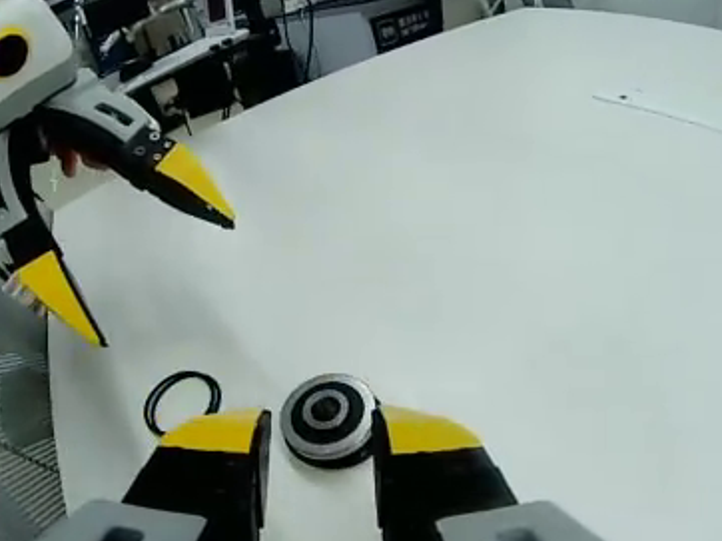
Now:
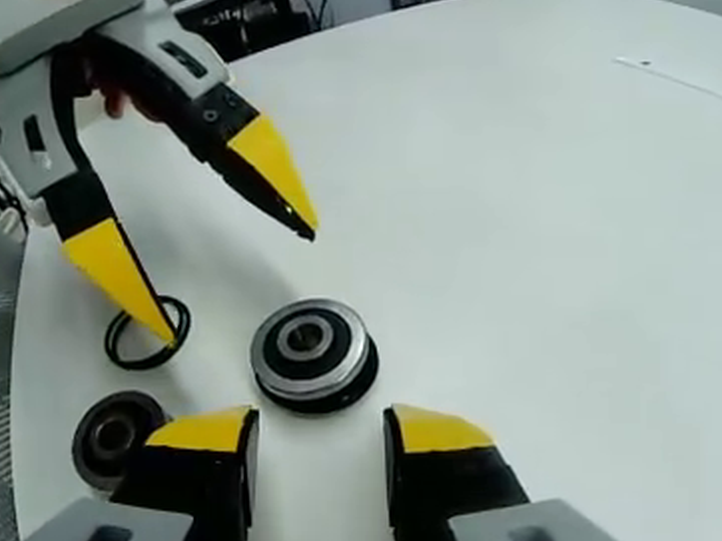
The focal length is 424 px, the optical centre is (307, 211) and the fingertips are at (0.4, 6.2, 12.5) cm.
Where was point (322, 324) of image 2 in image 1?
[339, 397]
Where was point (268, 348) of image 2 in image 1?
[295, 417]
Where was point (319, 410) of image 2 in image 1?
[338, 467]
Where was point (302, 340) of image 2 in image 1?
[323, 411]
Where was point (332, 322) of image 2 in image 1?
[347, 394]
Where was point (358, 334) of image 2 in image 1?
[367, 400]
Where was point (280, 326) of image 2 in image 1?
[304, 399]
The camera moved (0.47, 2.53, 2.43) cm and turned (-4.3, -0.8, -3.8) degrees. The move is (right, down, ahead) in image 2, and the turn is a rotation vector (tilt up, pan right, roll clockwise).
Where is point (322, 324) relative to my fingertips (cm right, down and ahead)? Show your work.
Same point in image 1: (339, 397)
Lens distortion: too large to triangulate
Estimated depth: about 14.4 cm
Right of the camera = (x - centre x) * depth / focal length = (322 - 307) * 14.4 / 424 = 0.5 cm
Down from the camera = (y - centre y) * depth / focal length = (324 - 211) * 14.4 / 424 = 3.8 cm
Offset = (right, down, depth) - fingertips = (0.5, 3.8, 14.4) - (0.4, 6.2, 12.5) = (0.1, -2.4, 1.9) cm
Would the fingertips close on that exact spot? no
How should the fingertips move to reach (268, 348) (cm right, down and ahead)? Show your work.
Same point in image 1: (295, 417)
Lens distortion: too large to triangulate
Estimated depth: about 14.4 cm
Right of the camera: about -1.4 cm
Down from the camera: about 4.8 cm
Offset = (right, down, depth) - fingertips = (-1.4, 4.8, 14.4) - (0.4, 6.2, 12.5) = (-1.8, -1.4, 1.9) cm
Would the fingertips close on that exact spot? no
